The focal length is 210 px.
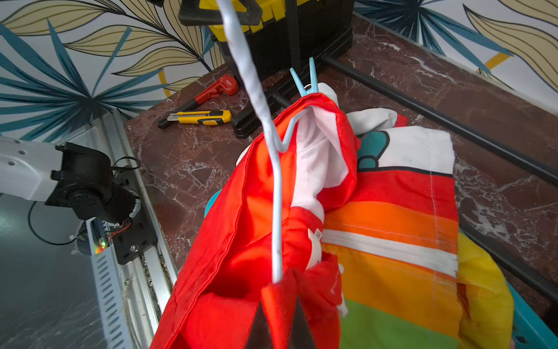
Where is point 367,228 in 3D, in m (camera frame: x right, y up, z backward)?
(0.083, -0.047, -0.196)

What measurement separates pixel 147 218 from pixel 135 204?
0.037 metres

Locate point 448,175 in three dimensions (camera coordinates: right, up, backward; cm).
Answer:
(16.3, -0.1, -20.2)

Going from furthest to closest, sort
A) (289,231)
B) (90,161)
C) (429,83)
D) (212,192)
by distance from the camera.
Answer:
1. (429,83)
2. (212,192)
3. (90,161)
4. (289,231)

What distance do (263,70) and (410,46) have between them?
1.226 ft

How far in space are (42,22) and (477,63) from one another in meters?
0.917

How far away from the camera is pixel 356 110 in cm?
46.3

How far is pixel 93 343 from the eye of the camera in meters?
0.324

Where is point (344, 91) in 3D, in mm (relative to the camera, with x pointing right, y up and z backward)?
(151, 180, -492)

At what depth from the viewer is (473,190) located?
1.156 feet

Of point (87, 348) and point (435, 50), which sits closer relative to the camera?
point (87, 348)

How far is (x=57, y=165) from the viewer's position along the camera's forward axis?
0.289 m

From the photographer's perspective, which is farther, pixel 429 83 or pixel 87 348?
pixel 429 83

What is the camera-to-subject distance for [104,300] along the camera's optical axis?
0.352 meters

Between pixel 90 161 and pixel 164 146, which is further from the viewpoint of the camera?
pixel 164 146

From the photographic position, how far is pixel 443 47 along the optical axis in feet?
1.690

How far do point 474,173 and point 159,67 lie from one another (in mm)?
753

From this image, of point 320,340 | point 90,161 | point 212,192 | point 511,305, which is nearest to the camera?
point 320,340

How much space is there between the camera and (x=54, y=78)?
0.471 m

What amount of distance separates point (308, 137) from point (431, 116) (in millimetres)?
345

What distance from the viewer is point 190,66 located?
61.9 cm

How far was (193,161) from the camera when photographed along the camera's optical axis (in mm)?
464

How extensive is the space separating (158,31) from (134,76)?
5.01 inches
